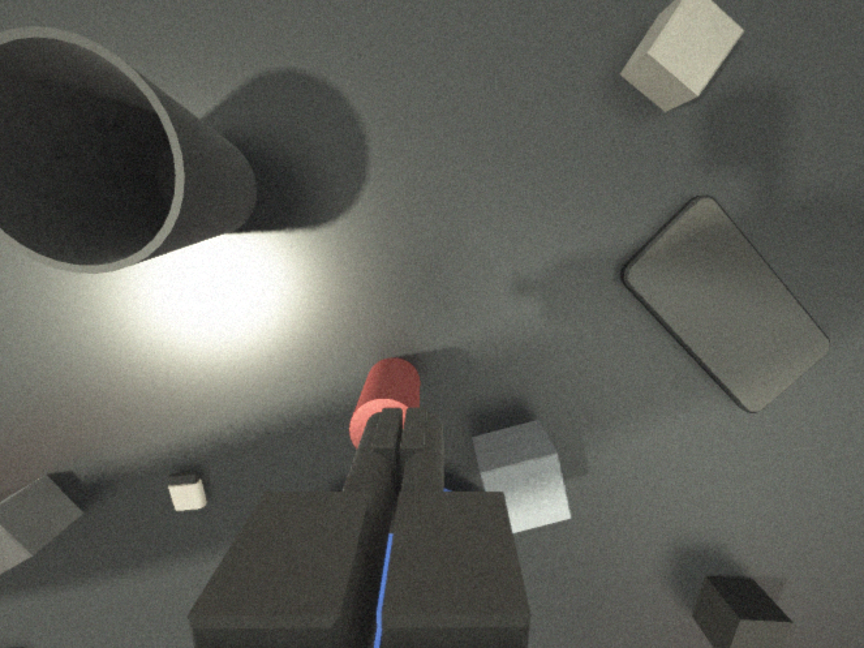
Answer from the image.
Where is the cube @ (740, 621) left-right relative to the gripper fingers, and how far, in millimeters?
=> 222 millimeters right
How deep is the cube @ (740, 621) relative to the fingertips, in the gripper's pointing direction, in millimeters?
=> 118 millimeters
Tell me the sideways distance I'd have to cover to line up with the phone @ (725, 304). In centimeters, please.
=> 19.1 centimeters right
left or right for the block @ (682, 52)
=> Right
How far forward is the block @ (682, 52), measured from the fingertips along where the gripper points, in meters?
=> 0.131 meters
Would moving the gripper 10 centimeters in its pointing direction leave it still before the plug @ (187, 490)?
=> Yep
